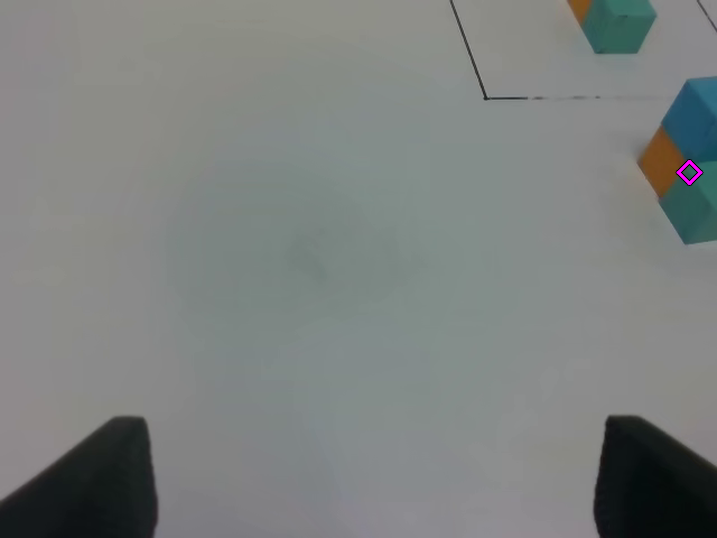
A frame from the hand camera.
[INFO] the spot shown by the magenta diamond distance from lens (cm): 45.1
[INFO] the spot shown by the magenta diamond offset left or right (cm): 21.2 right
